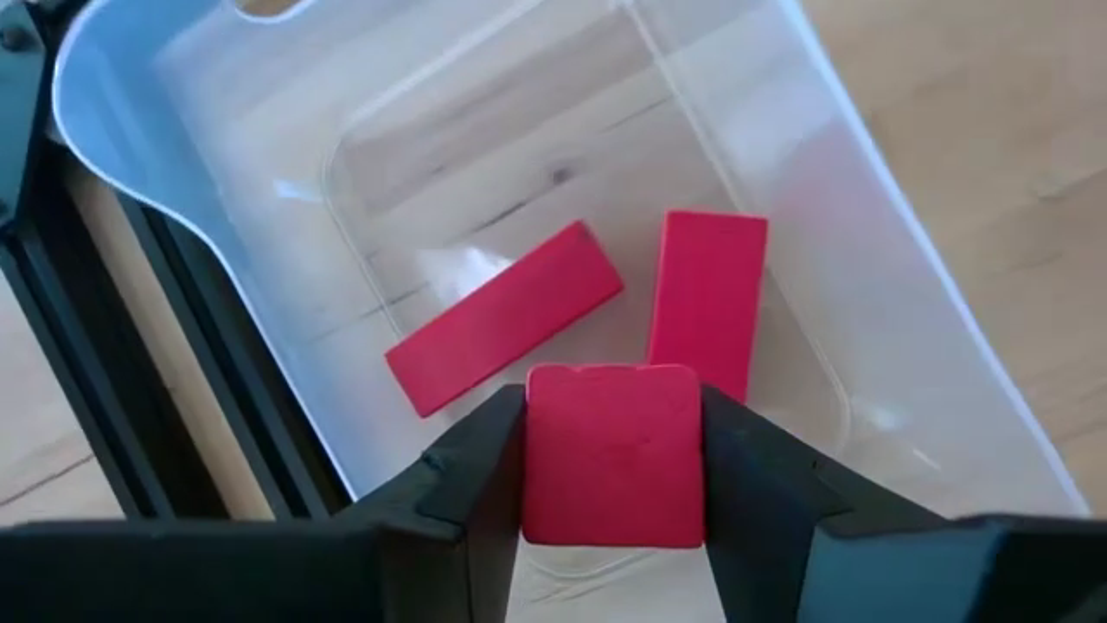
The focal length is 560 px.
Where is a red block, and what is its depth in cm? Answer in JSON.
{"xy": [613, 456], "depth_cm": 9.1}
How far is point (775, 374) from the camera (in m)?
0.177
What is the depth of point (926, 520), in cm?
6.1
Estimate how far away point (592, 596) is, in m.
0.194
